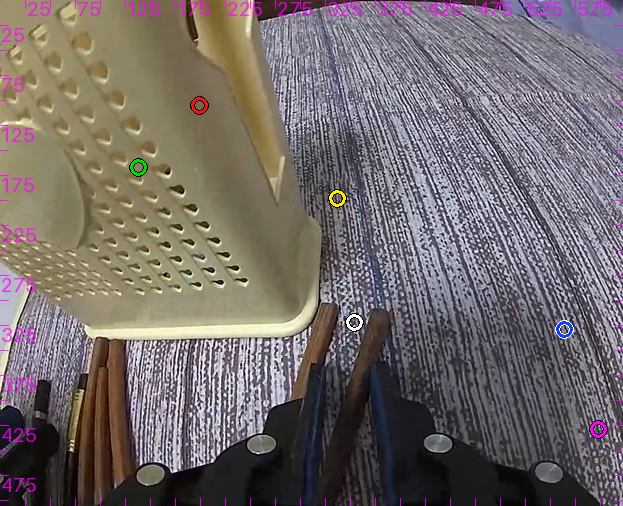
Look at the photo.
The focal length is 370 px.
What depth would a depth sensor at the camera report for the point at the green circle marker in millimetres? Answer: Approximately 77 mm.
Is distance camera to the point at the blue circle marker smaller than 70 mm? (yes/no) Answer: No.
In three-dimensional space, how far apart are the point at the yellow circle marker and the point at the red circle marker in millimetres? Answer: Approximately 120 mm.
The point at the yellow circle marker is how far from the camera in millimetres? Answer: Approximately 184 mm.
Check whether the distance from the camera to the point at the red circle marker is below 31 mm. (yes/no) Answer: No.
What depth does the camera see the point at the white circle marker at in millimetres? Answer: Approximately 140 mm.
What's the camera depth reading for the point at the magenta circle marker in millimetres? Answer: Approximately 87 mm.
